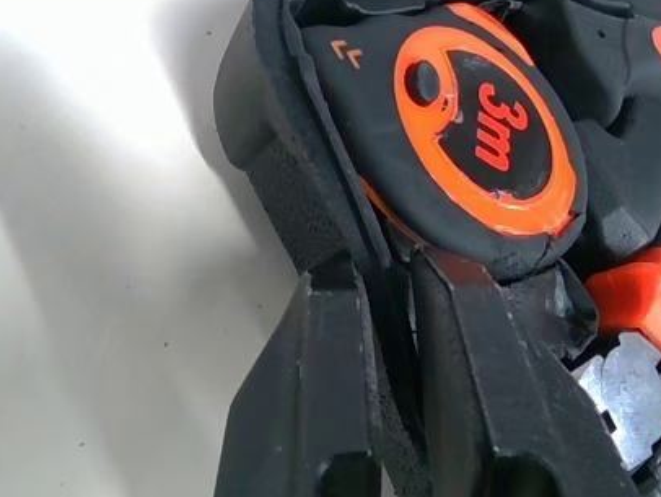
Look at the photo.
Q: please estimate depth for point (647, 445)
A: 11.7 centimetres.
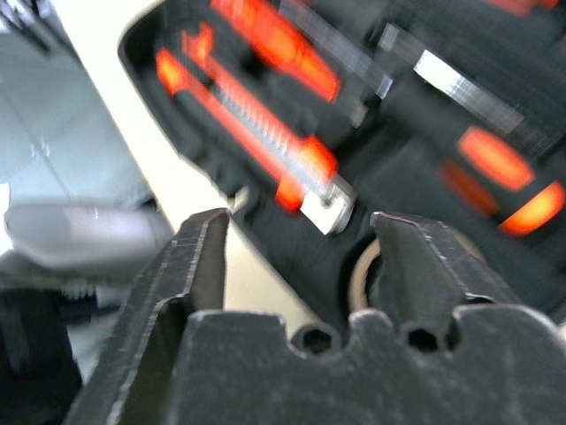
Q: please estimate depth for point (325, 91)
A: 18.2 centimetres.
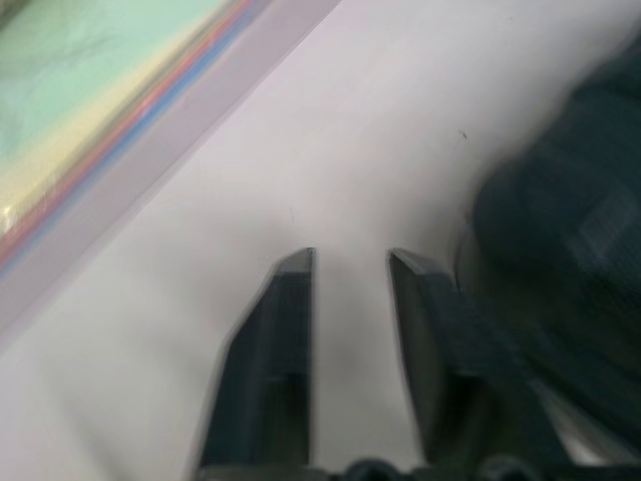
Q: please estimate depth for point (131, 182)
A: 20.7 centimetres.
